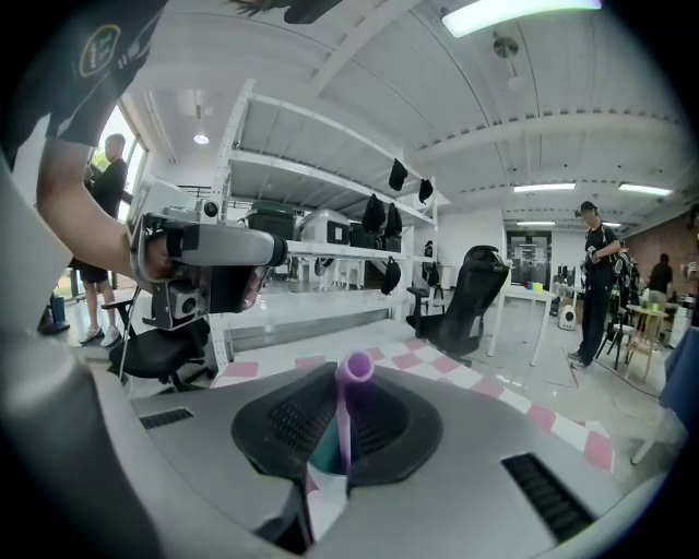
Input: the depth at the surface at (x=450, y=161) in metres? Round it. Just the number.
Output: 2.3
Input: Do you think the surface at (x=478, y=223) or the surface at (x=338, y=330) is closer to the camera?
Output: surface at (x=338, y=330)
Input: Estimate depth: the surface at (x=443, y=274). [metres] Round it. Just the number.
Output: 4.7
